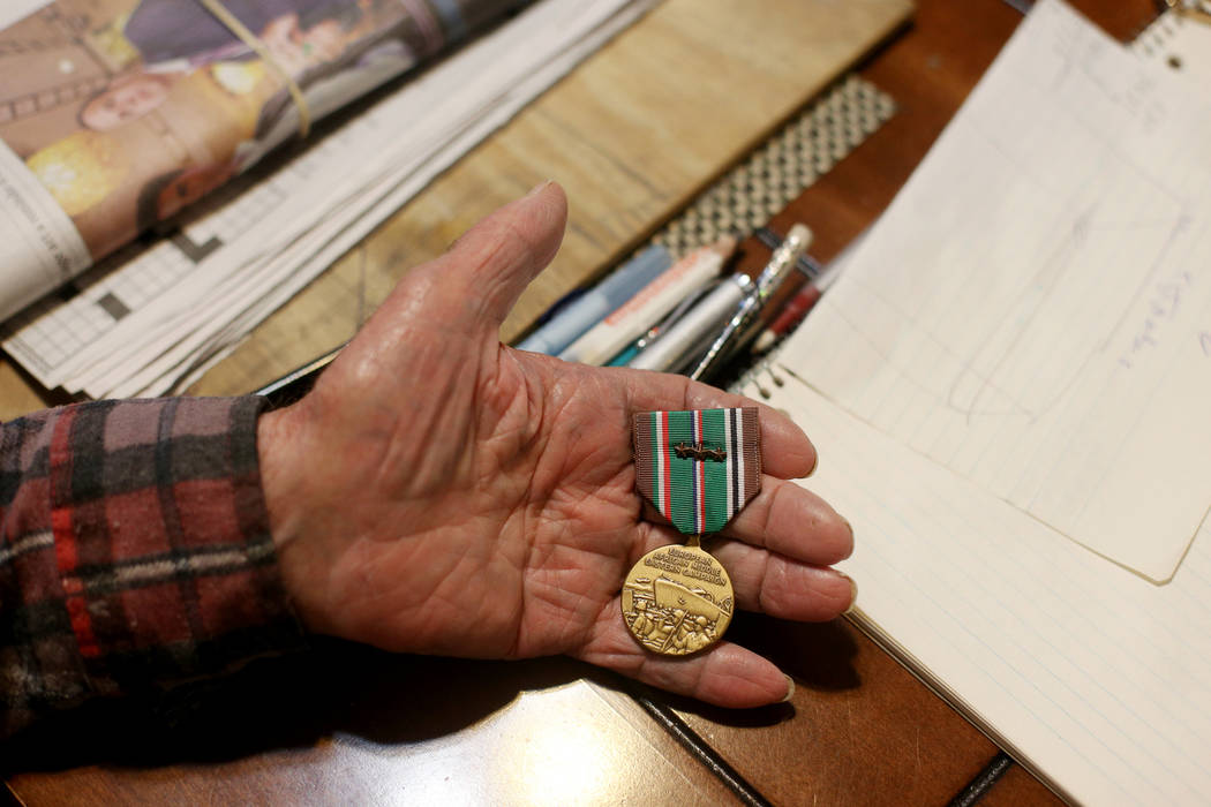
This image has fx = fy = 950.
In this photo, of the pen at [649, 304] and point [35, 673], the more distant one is the pen at [649, 304].
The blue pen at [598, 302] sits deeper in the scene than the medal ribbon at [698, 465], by 43 mm.
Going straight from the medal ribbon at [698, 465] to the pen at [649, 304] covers 60 mm.
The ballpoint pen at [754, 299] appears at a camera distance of 294 mm.
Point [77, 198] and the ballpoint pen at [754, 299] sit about 209 mm from each other.
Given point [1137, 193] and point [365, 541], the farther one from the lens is point [1137, 193].
